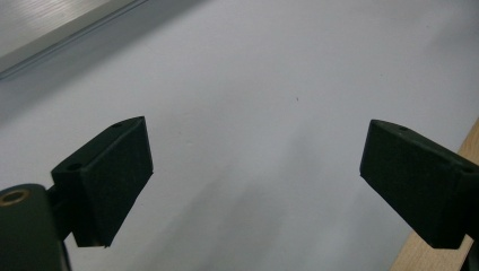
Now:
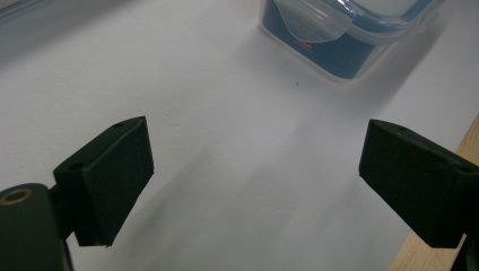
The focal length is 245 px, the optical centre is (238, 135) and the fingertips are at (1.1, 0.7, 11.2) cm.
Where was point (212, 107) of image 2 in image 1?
[220, 124]
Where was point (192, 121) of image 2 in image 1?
[202, 137]
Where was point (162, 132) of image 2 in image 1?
[175, 148]
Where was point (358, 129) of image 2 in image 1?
[358, 135]
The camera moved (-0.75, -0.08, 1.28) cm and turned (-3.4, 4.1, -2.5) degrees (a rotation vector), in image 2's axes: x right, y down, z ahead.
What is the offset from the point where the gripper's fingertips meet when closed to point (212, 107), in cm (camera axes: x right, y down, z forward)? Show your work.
Match in image 1: (220, 124)
Lens distortion: small
Without the rotation = (220, 124) rotated by (3.4, -4.1, 2.5) degrees = (203, 108)
Shift in x = 203 - 212 = -9 px, too small to triangulate
Depth: about 14.2 cm
Right of the camera = (x - centre x) * depth / focal length = (212 - 238) * 14.2 / 245 = -1.5 cm
Down from the camera = (y - centre y) * depth / focal length = (107 - 135) * 14.2 / 245 = -1.6 cm
From the fingertips = (right, down, depth) - fingertips = (-1.5, -1.6, 14.2) - (1.1, 0.7, 11.2) = (-2.6, -2.3, 3.0) cm
Would closing now pinch that exact spot? no
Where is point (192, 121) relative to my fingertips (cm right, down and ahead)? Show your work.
Match in image 1: (202, 137)
Lens distortion: small
Without the rotation = (202, 137) rotated by (3.4, -4.1, 2.5) degrees = (184, 120)
Shift in x = 184 - 192 = -8 px, too small to triangulate
Depth: about 13.7 cm
Right of the camera = (x - centre x) * depth / focal length = (192 - 238) * 13.7 / 245 = -2.6 cm
Down from the camera = (y - centre y) * depth / focal length = (121 - 135) * 13.7 / 245 = -0.8 cm
From the fingertips = (right, down, depth) - fingertips = (-2.6, -0.8, 13.7) - (1.1, 0.7, 11.2) = (-3.7, -1.5, 2.5) cm
Would closing now pinch that exact spot? no
